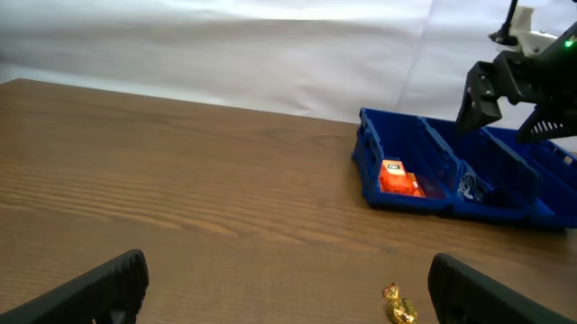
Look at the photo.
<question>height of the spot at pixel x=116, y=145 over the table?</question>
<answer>0 millimetres.</answer>
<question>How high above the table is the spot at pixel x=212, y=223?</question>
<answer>0 millimetres.</answer>
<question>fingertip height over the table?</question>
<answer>164 millimetres.</answer>
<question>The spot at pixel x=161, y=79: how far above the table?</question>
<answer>41 millimetres.</answer>
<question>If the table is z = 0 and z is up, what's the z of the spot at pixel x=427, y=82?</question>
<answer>111 millimetres.</answer>
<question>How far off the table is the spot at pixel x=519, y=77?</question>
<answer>191 millimetres.</answer>
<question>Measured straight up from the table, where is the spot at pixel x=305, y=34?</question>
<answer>162 millimetres.</answer>
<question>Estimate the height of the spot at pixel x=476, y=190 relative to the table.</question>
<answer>28 millimetres.</answer>
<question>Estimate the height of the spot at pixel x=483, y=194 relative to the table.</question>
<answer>26 millimetres.</answer>
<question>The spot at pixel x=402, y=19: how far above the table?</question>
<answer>209 millimetres.</answer>
